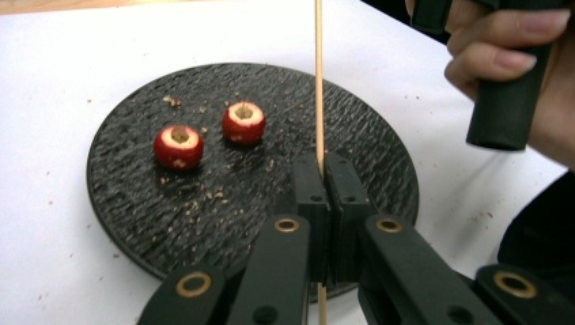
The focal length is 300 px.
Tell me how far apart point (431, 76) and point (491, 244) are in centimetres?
23.7

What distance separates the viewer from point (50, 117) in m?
0.21

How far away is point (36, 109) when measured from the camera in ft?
0.70

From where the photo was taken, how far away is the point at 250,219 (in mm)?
170

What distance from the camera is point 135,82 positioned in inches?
10.08

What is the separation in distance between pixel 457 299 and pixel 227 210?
0.14 metres

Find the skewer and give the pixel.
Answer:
[320, 80]

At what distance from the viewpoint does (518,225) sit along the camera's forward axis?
16.2 cm

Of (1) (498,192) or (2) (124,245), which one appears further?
(1) (498,192)

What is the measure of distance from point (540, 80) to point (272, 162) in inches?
5.84

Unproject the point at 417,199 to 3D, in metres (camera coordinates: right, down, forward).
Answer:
(0.083, 0.023, 0.188)

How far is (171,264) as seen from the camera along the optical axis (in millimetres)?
134

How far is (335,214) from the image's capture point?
80 millimetres

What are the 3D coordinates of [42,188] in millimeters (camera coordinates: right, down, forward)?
(-144, 15, 172)

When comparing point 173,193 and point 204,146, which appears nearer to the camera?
point 173,193

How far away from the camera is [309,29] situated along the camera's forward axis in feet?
1.32

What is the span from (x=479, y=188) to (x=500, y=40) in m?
0.15
